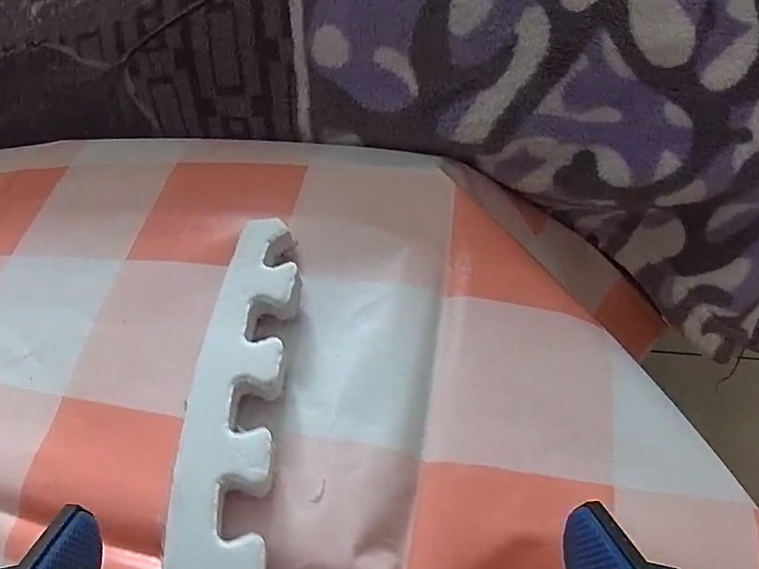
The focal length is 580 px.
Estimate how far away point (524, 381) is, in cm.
16.4
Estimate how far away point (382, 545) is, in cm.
13.9
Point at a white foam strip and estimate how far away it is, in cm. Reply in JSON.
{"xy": [230, 481], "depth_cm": 13.6}
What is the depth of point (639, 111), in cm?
20.0
